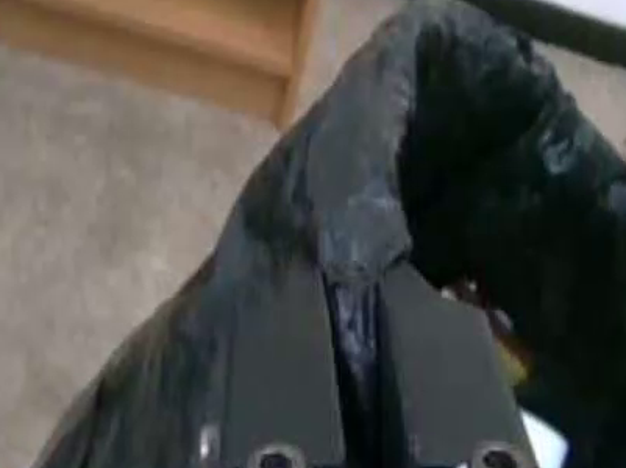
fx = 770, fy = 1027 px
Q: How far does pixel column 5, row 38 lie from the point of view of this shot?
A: 84 cm
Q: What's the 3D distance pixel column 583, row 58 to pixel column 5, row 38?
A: 84 cm
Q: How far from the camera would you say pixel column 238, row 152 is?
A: 85 cm
